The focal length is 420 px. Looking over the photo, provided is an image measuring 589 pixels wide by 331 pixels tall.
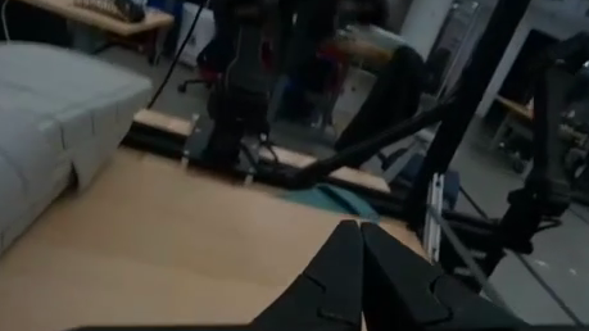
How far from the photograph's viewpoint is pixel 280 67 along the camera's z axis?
45.7cm

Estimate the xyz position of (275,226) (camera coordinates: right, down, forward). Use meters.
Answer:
(-0.015, 0.049, 0.338)

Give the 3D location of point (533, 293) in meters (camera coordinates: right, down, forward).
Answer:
(1.650, 0.884, 2.741)

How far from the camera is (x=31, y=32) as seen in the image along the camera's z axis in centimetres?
235.3

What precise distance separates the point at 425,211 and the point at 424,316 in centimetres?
74.9

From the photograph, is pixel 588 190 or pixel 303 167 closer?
pixel 303 167

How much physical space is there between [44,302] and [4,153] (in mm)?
76

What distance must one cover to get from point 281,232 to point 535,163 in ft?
2.20

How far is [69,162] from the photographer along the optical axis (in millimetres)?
257

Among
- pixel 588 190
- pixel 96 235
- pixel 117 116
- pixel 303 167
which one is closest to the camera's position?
pixel 96 235

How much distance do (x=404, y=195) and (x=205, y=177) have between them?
1.362ft

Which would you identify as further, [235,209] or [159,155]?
[159,155]

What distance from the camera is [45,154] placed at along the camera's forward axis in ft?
0.76

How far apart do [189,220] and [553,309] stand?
10.073 feet

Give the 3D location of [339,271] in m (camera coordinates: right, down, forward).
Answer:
(0.008, 0.019, 0.074)

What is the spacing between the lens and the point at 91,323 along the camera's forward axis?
0.20m

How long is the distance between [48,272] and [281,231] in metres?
0.16

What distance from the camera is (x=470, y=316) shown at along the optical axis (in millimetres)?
57

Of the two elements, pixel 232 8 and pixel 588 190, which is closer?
pixel 232 8

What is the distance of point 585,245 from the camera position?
3942mm

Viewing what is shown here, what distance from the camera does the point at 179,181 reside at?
34.9 centimetres

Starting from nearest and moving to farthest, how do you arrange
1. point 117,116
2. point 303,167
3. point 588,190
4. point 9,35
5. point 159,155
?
point 117,116 < point 159,155 < point 303,167 < point 9,35 < point 588,190

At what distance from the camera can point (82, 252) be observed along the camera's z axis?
24.2 centimetres
